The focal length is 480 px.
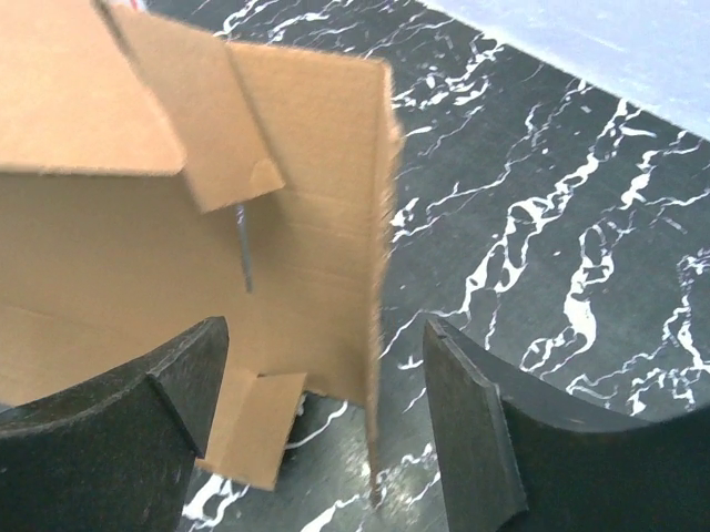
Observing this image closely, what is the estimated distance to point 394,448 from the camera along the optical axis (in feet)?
0.836

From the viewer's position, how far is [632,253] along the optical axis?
0.300 metres

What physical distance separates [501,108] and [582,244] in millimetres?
130

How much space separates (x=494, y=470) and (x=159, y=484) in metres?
0.064

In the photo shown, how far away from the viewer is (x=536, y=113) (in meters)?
0.365

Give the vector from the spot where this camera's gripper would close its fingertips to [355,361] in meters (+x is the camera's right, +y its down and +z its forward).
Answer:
(0.011, 0.029, 0.093)

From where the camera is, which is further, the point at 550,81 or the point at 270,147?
the point at 550,81

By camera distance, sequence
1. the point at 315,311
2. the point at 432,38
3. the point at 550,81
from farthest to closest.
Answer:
the point at 432,38, the point at 550,81, the point at 315,311

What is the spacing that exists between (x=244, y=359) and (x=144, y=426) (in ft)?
0.624

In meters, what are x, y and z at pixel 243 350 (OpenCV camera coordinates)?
(-0.062, 0.047, 0.266)

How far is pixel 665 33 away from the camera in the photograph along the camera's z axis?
32.4 centimetres

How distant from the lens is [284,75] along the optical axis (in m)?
0.155

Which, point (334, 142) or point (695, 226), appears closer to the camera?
point (334, 142)

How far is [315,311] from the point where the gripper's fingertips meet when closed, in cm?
7.6

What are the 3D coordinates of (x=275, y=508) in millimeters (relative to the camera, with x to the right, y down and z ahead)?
(-41, 125, 245)

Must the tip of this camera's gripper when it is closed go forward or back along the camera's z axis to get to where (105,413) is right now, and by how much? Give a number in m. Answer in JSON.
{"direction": "back", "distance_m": 0.075}

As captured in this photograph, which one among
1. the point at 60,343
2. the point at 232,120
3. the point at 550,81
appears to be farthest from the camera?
the point at 550,81

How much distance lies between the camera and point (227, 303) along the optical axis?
0.241 metres

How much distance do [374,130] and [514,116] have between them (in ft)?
0.809

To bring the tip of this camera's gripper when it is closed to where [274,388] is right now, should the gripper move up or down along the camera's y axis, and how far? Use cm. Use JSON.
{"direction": "down", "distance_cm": 4.8}

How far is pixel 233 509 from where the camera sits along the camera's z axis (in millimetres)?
246

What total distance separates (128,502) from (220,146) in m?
0.098

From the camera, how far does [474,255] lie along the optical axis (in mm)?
309

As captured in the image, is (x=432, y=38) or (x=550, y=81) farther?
(x=432, y=38)

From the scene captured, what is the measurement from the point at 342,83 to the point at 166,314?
174mm

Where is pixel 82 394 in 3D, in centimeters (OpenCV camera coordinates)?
(-4.8, 2.3, 8.4)

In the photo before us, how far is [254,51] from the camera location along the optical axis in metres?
0.154
